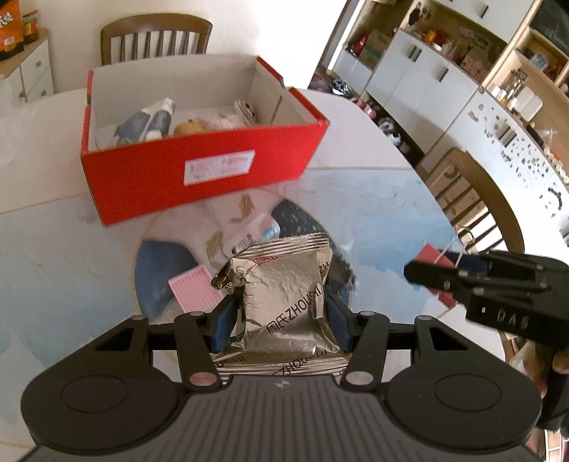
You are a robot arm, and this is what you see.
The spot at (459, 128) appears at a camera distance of 5.2 ft.
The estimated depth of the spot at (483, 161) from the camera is 4.8 ft.
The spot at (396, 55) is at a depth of 6.1 ft.
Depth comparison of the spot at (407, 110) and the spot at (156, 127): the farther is the spot at (407, 110).
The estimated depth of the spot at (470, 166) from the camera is 2.4 ft.
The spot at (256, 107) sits 1.4 ft from the camera.
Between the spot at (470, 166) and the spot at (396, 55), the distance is 6.2 ft.
